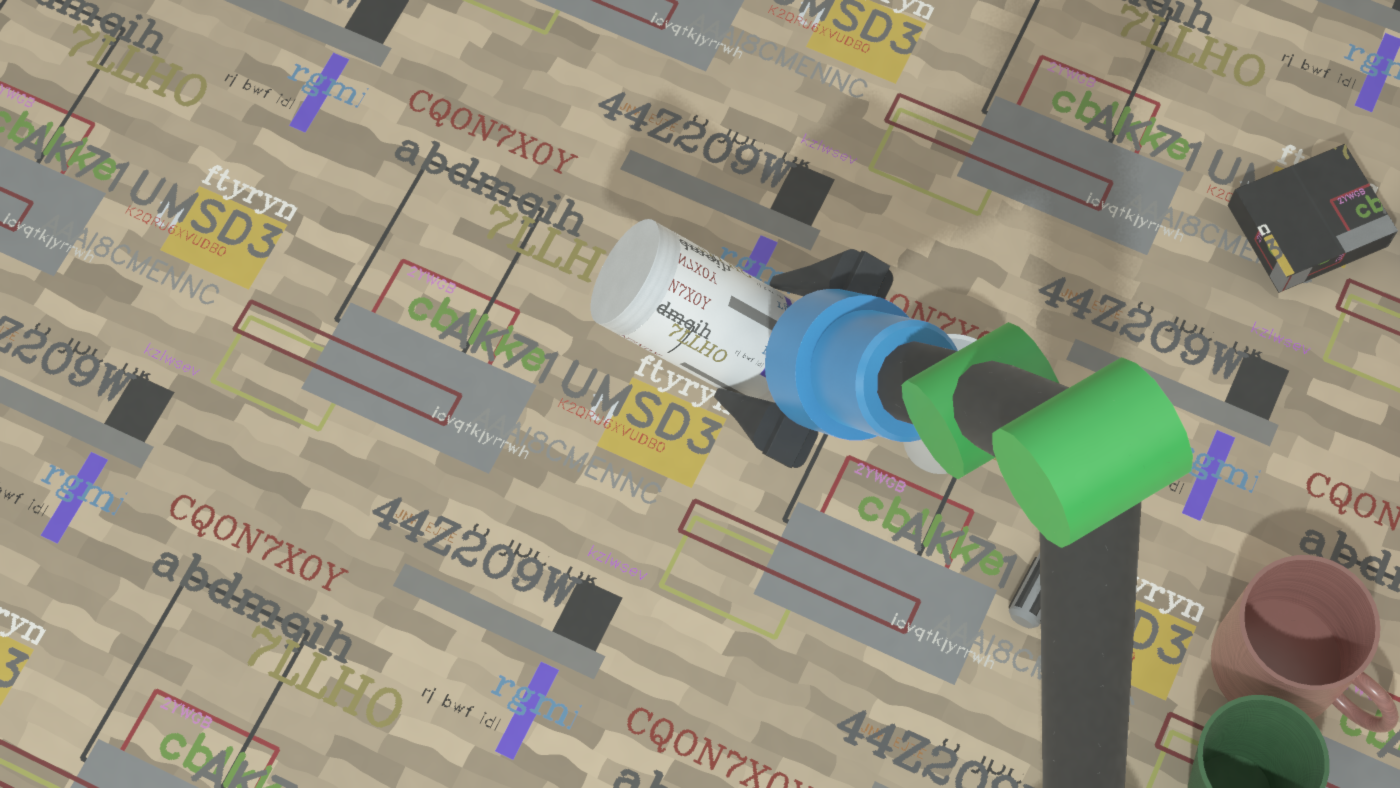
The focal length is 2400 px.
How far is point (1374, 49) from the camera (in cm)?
171.7
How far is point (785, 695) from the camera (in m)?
1.543
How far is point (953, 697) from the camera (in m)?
1.542
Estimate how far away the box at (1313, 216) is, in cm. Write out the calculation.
Real size ≈ 9.2 cm
Opposite edges: (1250, 243), (1373, 191)
Size in the image = sqrt((1373 - 1250)^2 + (243 - 191)^2) = 134 px
Distance from the camera = focal length * real size / size in the image = 2400 * 9.2 / 134 = 164.8 cm
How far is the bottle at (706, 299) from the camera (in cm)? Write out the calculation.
Real size ≈ 6.6 cm
Opposite edges: (672, 363), (727, 262)
Size in the image = sqrt((727 - 672)^2 + (363 - 262)^2) = 115 px
Distance from the camera = focal length * real size / size in the image = 2400 * 6.6 / 115 = 137.7 cm
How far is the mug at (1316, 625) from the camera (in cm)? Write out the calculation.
Real size ≈ 9.4 cm
Opposite edges: (1299, 708), (1330, 560)
Size in the image = sqrt((1330 - 1299)^2 + (708 - 560)^2) = 151 px
Distance from the camera = focal length * real size / size in the image = 2400 * 9.4 / 151 = 149.4 cm
